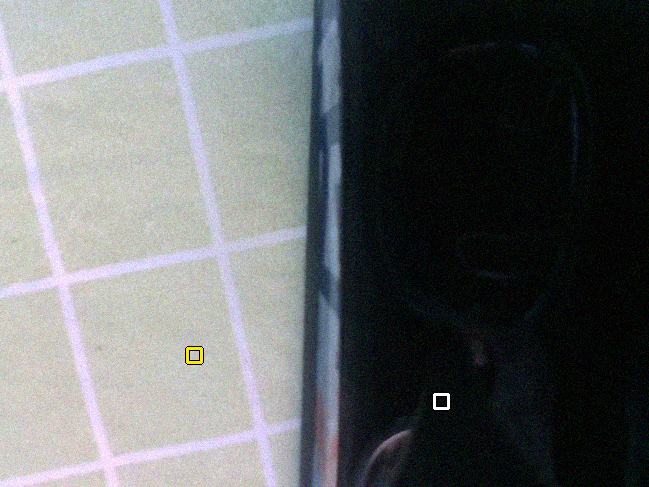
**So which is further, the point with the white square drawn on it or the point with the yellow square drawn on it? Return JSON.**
{"estimate": "point with the yellow square drawn on it"}

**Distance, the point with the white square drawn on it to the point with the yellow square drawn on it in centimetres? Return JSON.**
{"estimate_cm": 9.5}

